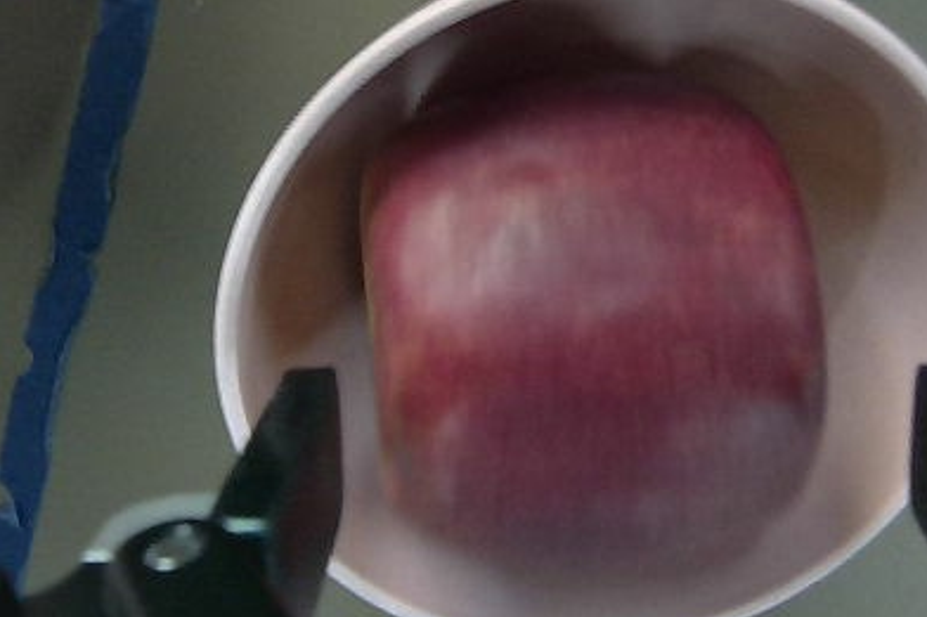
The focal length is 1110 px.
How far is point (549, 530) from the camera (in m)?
0.159
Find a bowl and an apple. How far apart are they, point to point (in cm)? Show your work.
Bowl: pixel (885, 159), depth: about 18.0 cm
Apple: pixel (590, 280), depth: about 15.3 cm
Gap across the image: about 5.2 cm
Depth gap = 18.0 - 15.3 = 2.7 cm
Total distance = sqrt(gap across the image^2 + depth gap^2) = sqrt(5.2^2 + 2.7^2) = 5.9 cm
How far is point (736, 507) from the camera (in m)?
0.162
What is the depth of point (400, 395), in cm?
15.5
